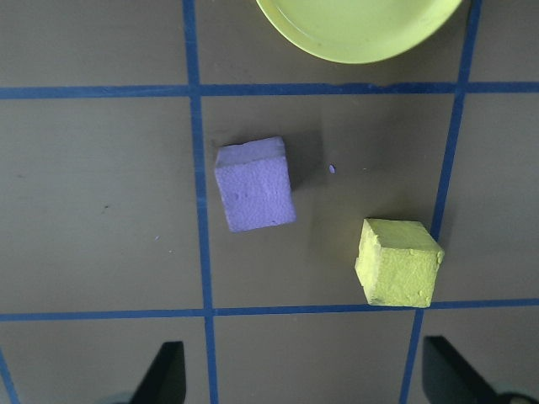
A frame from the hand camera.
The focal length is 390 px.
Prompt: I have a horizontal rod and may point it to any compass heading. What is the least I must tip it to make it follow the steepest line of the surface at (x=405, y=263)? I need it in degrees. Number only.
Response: 4

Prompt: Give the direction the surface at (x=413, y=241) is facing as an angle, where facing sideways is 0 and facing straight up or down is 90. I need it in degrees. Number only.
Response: 3

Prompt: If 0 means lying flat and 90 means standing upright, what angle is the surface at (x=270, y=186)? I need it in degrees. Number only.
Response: 7

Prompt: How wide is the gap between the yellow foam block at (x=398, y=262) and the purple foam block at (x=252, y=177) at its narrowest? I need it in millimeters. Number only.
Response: 75

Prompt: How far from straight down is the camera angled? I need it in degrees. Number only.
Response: 24

